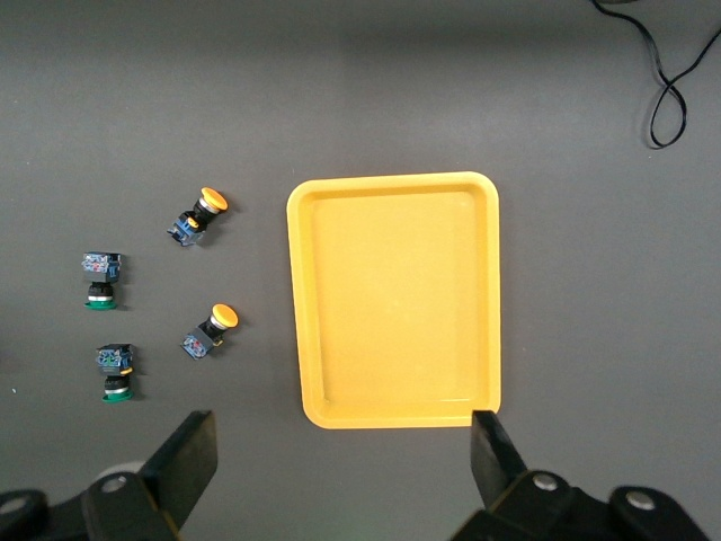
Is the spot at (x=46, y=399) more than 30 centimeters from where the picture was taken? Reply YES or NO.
YES

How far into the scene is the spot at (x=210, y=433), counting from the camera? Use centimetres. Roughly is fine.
15 centimeters

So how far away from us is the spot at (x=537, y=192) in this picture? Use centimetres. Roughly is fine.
56 centimeters

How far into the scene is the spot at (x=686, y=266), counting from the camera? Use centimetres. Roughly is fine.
56 centimeters

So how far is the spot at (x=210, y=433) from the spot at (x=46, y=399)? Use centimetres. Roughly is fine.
67 centimeters

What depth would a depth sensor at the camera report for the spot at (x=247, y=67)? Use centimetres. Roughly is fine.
56 centimeters

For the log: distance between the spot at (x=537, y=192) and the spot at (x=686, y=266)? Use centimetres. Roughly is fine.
22 centimeters

